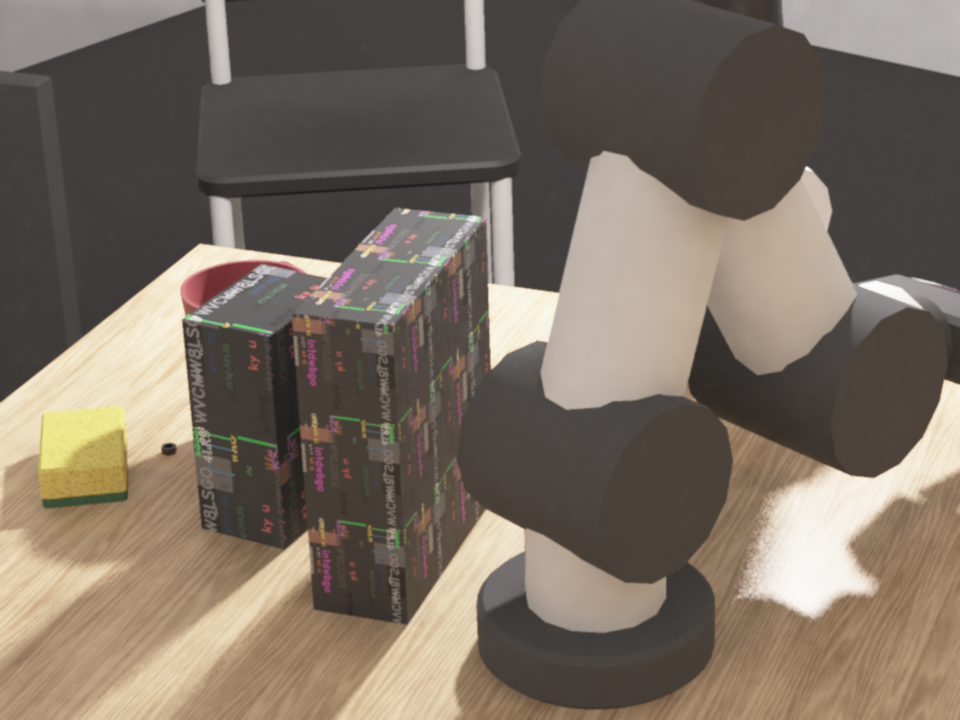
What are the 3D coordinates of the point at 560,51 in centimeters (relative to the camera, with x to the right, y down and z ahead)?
(4.3, -16.7, 125.3)

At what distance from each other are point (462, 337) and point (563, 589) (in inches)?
7.59

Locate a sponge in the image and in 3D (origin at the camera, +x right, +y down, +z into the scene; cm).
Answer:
[83,457], at (-26.1, 6.4, 152.6)

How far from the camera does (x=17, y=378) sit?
313.5cm

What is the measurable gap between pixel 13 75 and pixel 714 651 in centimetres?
183.9

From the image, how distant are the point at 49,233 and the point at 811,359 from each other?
185.3cm

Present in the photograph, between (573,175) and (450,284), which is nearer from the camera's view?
(450,284)

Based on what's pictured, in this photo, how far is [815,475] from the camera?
1.533 meters

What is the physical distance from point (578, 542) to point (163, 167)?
128.11 inches

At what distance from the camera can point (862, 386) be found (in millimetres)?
1321

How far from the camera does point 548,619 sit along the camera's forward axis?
131.6cm

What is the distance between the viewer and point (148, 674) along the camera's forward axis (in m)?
1.346

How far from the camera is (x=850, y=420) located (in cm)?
132.4

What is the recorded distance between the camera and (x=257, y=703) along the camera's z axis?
1.316 metres

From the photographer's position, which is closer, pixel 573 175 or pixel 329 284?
pixel 329 284

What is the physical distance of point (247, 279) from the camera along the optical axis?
1.478 meters

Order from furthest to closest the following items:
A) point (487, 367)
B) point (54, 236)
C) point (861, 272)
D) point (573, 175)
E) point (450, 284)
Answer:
point (573, 175)
point (861, 272)
point (54, 236)
point (487, 367)
point (450, 284)

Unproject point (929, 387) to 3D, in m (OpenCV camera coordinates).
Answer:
(0.265, 0.016, 1.369)
